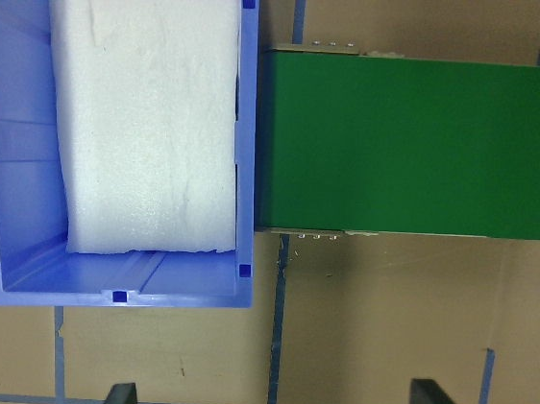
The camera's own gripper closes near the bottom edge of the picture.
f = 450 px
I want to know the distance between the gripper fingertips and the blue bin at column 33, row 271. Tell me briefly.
Something like 11.3 in.
